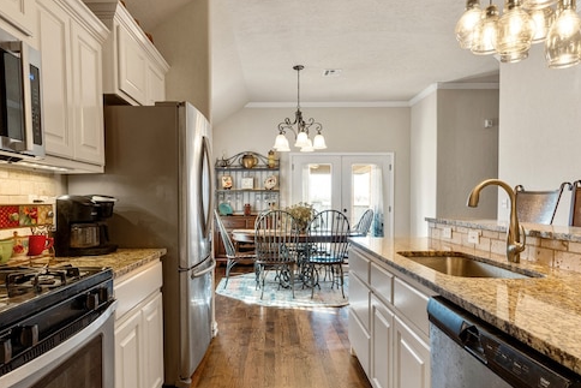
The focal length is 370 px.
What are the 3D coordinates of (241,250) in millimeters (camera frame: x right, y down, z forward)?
(-778, 897, 5723)

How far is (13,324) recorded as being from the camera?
2.81ft

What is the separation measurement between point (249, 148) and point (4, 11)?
16.6ft

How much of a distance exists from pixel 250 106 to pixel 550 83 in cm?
413

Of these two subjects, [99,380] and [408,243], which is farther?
[408,243]

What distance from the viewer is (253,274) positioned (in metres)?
5.32

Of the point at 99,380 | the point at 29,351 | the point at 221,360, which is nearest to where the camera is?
the point at 29,351

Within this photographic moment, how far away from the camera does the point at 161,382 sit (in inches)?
78.2

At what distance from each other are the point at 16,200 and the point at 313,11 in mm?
2717

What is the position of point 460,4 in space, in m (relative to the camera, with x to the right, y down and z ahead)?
(1.43, -1.60, 3.27)

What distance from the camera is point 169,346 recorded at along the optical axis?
2.10 m

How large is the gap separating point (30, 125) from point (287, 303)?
10.2ft

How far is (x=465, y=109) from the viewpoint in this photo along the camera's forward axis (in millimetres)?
5540

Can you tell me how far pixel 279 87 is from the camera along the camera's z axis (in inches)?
213

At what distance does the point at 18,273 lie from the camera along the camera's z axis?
1126 millimetres

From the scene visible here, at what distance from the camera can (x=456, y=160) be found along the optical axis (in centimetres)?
552

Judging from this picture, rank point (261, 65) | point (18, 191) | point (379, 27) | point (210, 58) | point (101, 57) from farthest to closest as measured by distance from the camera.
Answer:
point (261, 65)
point (379, 27)
point (210, 58)
point (101, 57)
point (18, 191)

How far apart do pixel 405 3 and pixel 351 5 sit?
45cm

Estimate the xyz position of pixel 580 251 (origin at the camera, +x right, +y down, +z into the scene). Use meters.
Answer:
(1.07, 0.22, 1.41)

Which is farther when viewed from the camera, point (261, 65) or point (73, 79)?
point (261, 65)

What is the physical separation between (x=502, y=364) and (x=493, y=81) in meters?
5.61

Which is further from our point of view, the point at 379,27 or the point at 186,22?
the point at 379,27

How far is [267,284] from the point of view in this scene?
4.77 metres
